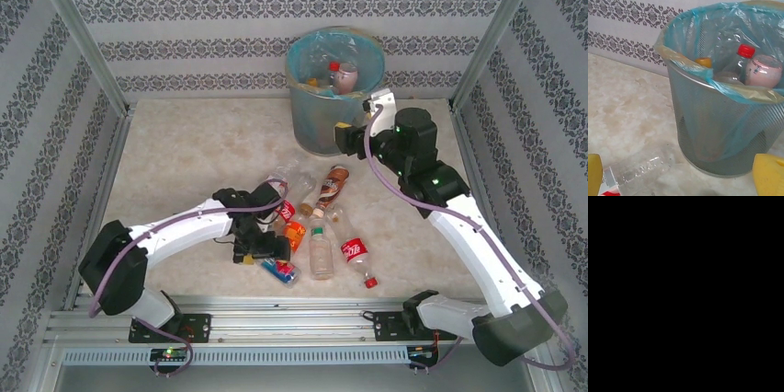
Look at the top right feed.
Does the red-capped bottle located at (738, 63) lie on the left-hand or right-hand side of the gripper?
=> I'd say right.
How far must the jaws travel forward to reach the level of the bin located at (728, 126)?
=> Around 17.6 cm forward.
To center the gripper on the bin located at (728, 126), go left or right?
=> Right for the bin located at (728, 126).
